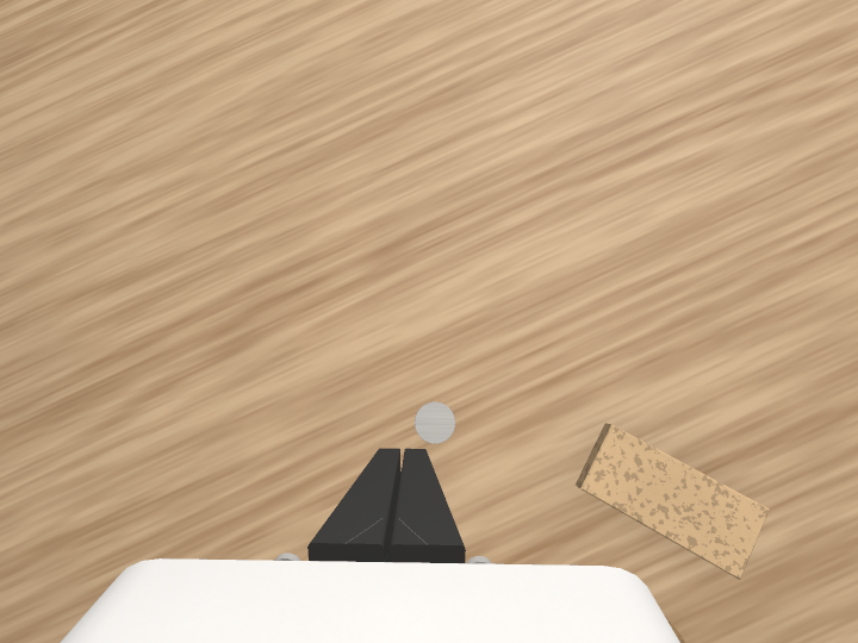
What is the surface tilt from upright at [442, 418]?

approx. 90 deg

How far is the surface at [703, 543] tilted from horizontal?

approx. 0 deg

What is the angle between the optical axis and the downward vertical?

approx. 11 deg

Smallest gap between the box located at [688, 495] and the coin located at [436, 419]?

approx. 7.2 centimetres

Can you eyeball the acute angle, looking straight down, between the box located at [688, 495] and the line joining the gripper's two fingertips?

approx. 28 deg

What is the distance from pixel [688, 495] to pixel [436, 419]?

approx. 13.5 centimetres

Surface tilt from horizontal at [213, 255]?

approx. 0 deg

